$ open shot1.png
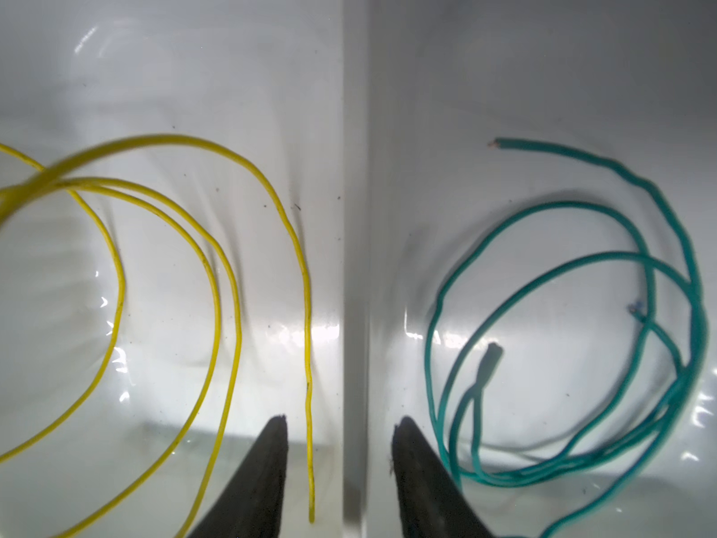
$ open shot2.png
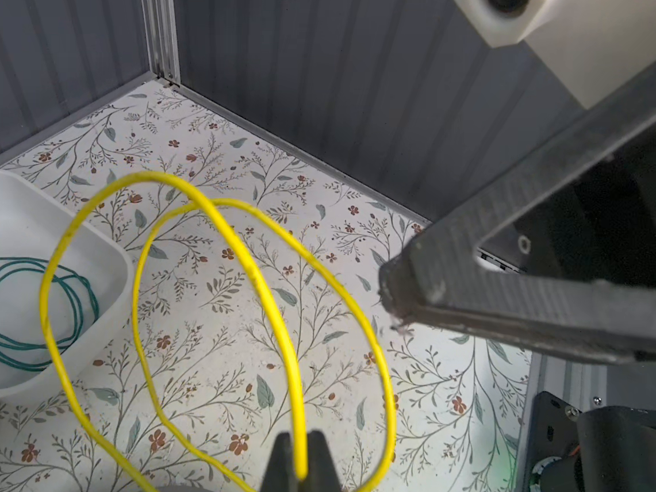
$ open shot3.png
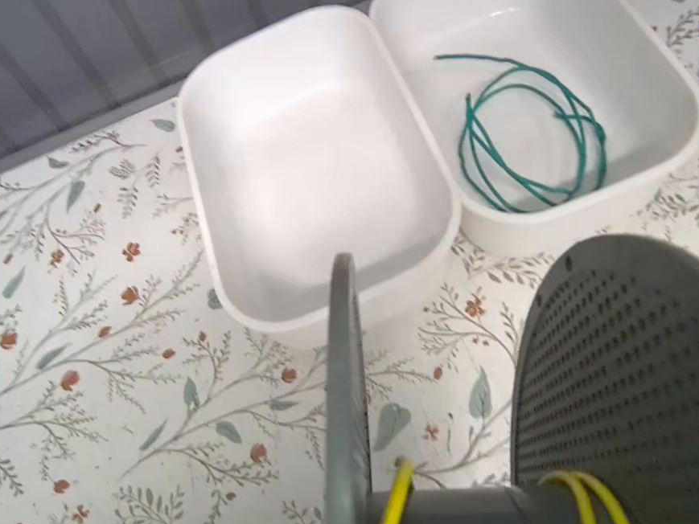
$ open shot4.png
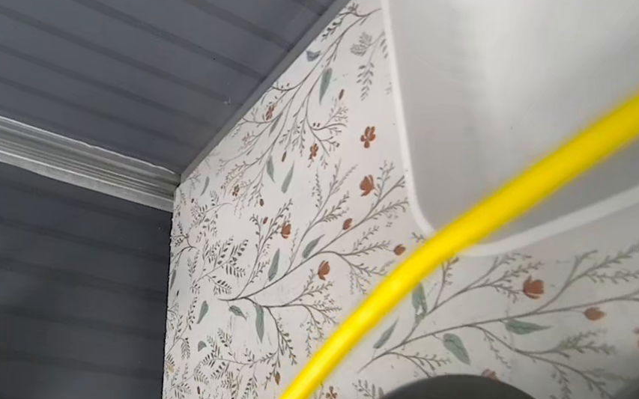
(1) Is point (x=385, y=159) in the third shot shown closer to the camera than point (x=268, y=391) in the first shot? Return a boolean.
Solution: false
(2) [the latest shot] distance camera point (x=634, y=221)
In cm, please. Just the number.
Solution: 27.5
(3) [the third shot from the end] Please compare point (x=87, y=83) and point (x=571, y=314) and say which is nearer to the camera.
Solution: point (x=571, y=314)
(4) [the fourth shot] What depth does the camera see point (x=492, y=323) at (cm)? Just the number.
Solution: 31.1
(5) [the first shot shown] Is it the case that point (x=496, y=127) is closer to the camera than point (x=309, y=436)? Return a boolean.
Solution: true
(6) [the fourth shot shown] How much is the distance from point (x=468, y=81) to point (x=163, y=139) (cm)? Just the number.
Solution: 49.9
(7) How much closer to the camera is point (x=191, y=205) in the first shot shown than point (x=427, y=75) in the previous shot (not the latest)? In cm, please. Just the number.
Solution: 33.4
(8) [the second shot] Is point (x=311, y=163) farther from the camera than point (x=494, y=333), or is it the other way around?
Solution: point (x=311, y=163)
